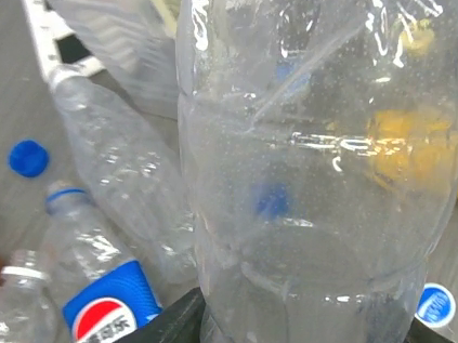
Picture-wise, does getting the blue-and-white bottle cap located at (436, 309) to the blue cap located at (28, 158) require moving it down or up?
=> up
Do you think the blue cap located at (28, 158) is too wide for the gripper fingers if they open to 20 millimeters? Yes or no?
=> yes
Which horizontal direction in the frame leads the blue-and-white bottle cap located at (436, 309) to the blue cap located at (28, 158)?
=> left
